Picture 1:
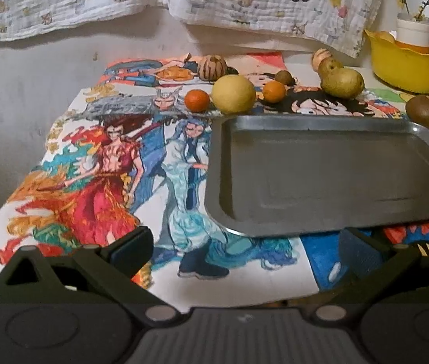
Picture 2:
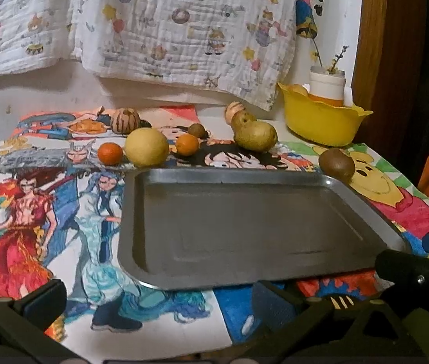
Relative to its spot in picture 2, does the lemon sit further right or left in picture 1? right
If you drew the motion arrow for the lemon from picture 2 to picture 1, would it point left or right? right
